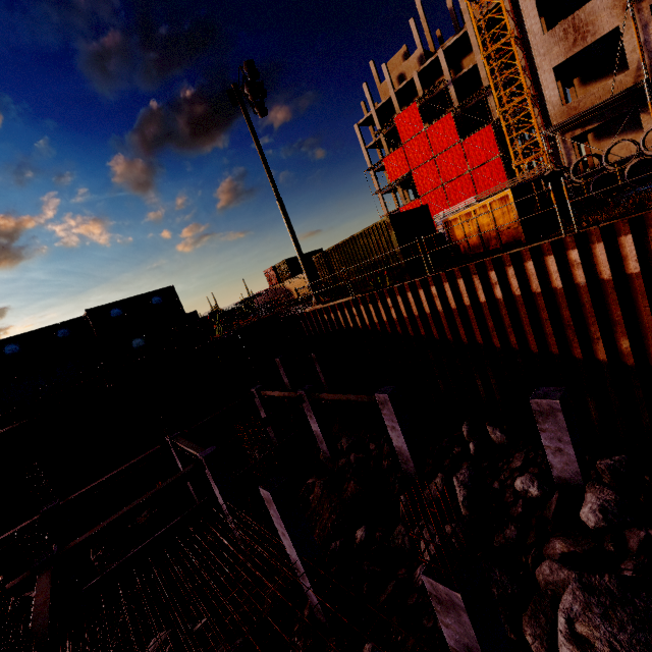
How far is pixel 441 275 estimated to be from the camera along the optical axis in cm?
1088

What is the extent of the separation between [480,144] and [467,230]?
127ft

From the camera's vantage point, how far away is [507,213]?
9.80 meters

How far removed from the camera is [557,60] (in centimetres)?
1836

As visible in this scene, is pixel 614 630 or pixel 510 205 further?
pixel 510 205

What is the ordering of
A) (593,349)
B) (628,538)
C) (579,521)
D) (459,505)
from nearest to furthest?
(628,538), (579,521), (593,349), (459,505)

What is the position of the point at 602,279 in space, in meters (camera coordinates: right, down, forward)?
(6.77, -1.14, 7.98)

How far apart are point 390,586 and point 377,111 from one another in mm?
61160

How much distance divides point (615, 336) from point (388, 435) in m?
8.74

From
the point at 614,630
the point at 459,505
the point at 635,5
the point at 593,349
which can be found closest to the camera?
the point at 614,630

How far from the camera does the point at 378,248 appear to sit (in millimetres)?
13617

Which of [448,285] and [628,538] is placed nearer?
[628,538]

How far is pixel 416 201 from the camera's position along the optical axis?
50344 mm

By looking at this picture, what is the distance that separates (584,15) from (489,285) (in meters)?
18.7

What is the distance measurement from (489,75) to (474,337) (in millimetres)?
31333

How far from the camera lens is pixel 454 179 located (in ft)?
149

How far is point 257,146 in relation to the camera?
16.0 metres

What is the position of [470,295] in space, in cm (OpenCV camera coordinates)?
(462, -96, 1044)

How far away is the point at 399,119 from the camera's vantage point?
156 ft

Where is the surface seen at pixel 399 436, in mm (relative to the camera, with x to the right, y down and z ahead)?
(2600, 3891, 11477)

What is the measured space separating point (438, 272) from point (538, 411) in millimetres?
5311

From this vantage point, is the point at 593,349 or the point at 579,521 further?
the point at 593,349

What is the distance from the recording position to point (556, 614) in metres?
6.21
